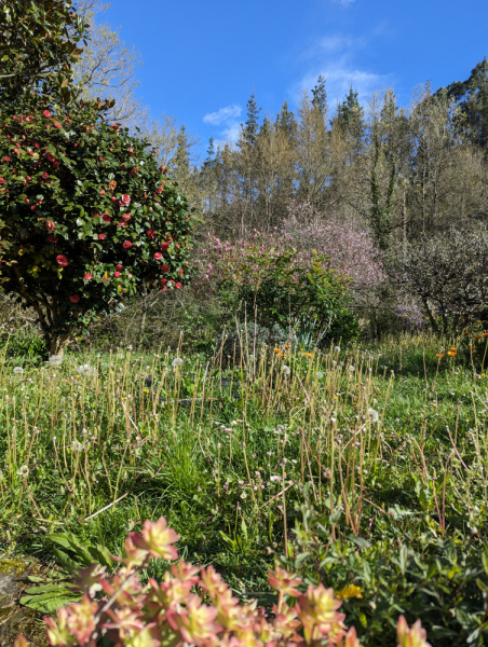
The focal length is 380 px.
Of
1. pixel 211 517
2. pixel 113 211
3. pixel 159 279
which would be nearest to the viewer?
pixel 211 517

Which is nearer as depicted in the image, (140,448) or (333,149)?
(140,448)

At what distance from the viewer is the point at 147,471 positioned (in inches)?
78.5

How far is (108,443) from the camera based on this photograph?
228 centimetres

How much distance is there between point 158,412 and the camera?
2.74m

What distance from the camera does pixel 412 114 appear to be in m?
16.7

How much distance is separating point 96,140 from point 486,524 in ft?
13.9

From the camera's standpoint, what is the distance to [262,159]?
20.5 metres

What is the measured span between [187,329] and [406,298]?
17.1ft

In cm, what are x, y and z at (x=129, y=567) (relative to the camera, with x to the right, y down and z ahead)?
(-21, 45, 70)

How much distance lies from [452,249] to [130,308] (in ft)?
18.5

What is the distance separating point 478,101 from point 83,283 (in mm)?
34772

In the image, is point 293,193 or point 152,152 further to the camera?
point 293,193

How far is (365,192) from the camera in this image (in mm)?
17188

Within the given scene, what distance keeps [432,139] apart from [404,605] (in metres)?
19.2

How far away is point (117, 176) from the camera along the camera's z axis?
3990 mm

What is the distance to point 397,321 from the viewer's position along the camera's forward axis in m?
9.70

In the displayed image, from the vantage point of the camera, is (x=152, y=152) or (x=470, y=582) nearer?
(x=470, y=582)

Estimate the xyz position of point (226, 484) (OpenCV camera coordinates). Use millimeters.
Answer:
(-87, 787, 1859)

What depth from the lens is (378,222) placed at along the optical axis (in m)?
15.3

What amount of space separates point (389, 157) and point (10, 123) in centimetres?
1985

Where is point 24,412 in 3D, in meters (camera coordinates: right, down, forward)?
(-1.12, 0.45, 1.94)

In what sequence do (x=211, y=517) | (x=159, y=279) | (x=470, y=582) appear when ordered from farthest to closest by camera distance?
(x=159, y=279), (x=211, y=517), (x=470, y=582)
